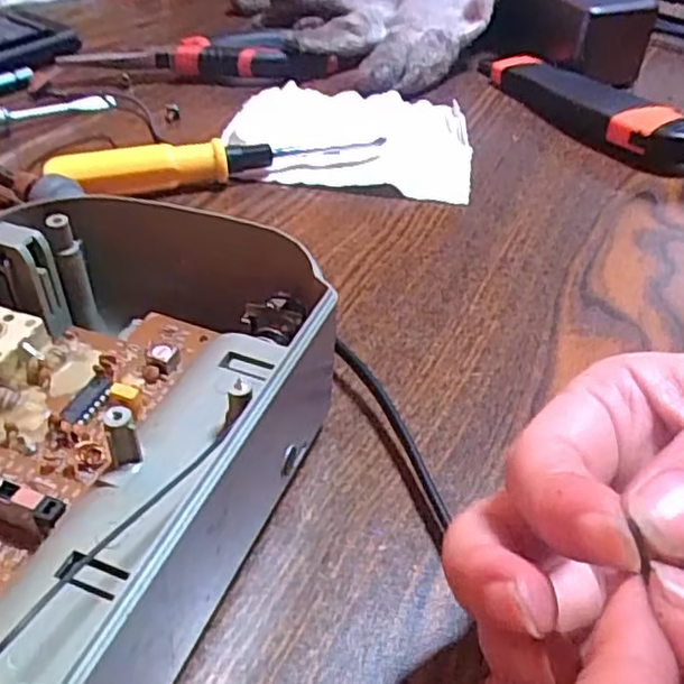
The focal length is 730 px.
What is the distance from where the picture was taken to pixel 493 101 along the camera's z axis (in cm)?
43.8

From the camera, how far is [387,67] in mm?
430

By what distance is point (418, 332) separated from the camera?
27.9cm

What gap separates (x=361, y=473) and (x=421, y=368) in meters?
0.05

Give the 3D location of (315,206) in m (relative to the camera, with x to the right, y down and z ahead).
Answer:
(-0.012, -0.063, 0.342)

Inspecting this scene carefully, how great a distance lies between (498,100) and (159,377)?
30.7cm

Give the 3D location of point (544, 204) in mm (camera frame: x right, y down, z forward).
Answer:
(97, -66, 352)

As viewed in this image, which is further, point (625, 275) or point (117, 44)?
point (117, 44)

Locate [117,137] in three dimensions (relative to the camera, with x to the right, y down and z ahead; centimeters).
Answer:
(-12.0, -10.9, 38.9)

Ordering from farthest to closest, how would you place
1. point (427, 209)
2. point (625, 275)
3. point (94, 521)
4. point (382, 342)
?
1. point (427, 209)
2. point (625, 275)
3. point (382, 342)
4. point (94, 521)

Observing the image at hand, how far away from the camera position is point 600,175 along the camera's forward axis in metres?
0.38

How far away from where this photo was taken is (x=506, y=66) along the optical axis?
446 millimetres

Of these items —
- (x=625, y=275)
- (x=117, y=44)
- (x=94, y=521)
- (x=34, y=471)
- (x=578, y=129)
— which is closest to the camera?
(x=94, y=521)

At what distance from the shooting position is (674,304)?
29.5 cm

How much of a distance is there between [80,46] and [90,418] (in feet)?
1.13

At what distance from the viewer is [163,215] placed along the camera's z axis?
237mm

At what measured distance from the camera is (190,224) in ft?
0.78

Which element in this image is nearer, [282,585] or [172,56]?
[282,585]

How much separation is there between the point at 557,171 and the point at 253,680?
0.29 m

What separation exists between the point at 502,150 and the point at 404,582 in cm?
26.4

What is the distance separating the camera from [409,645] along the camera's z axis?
0.19 metres

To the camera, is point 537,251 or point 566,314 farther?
point 537,251

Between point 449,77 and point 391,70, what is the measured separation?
0.04m
